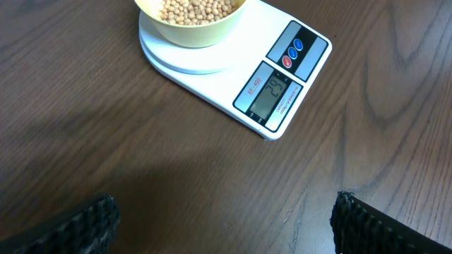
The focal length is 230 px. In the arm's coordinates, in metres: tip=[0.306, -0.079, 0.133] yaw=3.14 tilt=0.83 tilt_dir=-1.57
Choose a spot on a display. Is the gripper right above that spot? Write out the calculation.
Display: at (272, 92)
Going straight down, the gripper lands at: (226, 213)
Offset right in the image ~ 0.050 m
Offset up in the image ~ 0.124 m
Image right, in the arm's axes = (cos(yaw), sin(yaw)) = (cos(3.14), sin(3.14)) = (-1.000, 0.002)
Image up, in the arm's axes = (-sin(yaw), cos(yaw)) = (-0.002, -1.000)
Move = offset right * image right + offset up * image up = 0.050 * (-1.000, 0.002) + 0.124 * (-0.002, -1.000) = (-0.050, -0.124) m
New position = tip + move = (0.306, -0.079) + (-0.050, -0.124) = (0.256, -0.203) m
Distance to move = sqrt((-0.050)**2 + (-0.124)**2) = 0.134 m
Lined up (within 0.02 m)? 0.134 >= 0.02, so no
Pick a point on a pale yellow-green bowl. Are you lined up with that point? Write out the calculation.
Pale yellow-green bowl: at (200, 35)
Going straight down, the gripper lands at: (226, 213)
Offset right in the image ~ -0.025 m
Offset up in the image ~ 0.155 m
Image right, in the arm's axes = (cos(yaw), sin(yaw)) = (cos(3.14), sin(3.14)) = (-1.000, 0.002)
Image up, in the arm's axes = (-sin(yaw), cos(yaw)) = (-0.002, -1.000)
Move = offset right * image right + offset up * image up = -0.025 * (-1.000, 0.002) + 0.155 * (-0.002, -1.000) = (0.025, -0.155) m
New position = tip + move = (0.306, -0.079) + (0.025, -0.155) = (0.331, -0.234) m
Distance to move = sqrt(0.025**2 + (-0.155)**2) = 0.157 m
Lined up (within 0.02 m)? 0.157 >= 0.02, so no
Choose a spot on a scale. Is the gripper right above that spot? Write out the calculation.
Scale: at (251, 73)
Going straight down, the gripper lands at: (226, 213)
Offset right in the image ~ 0.027 m
Offset up in the image ~ 0.145 m
Image right, in the arm's axes = (cos(yaw), sin(yaw)) = (cos(3.14), sin(3.14)) = (-1.000, 0.002)
Image up, in the arm's axes = (-sin(yaw), cos(yaw)) = (-0.002, -1.000)
Move = offset right * image right + offset up * image up = 0.027 * (-1.000, 0.002) + 0.145 * (-0.002, -1.000) = (-0.027, -0.145) m
New position = tip + move = (0.306, -0.079) + (-0.027, -0.145) = (0.279, -0.224) m
Distance to move = sqrt((-0.027)**2 + (-0.145)**2) = 0.147 m
Lined up (within 0.02 m)? 0.147 >= 0.02, so no
